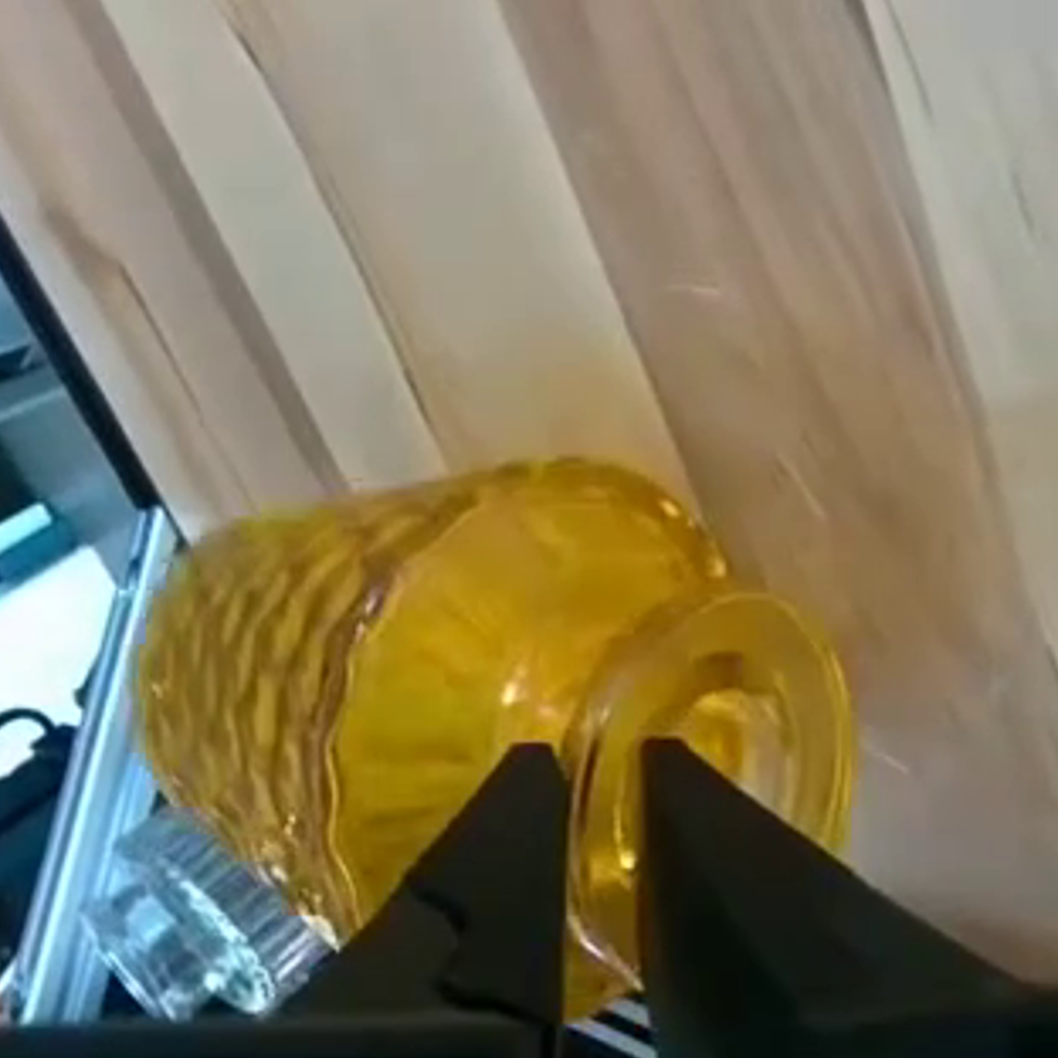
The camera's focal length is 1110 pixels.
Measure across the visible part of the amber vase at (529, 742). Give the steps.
Physical size ≈ 8.9 cm
Edges: (195, 811), (846, 678)
Size in pixels = √((846 − 195)² + (811 − 678)²) = 664 px
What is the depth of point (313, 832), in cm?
12.5
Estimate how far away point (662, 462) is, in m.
0.155
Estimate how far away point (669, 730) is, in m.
0.119
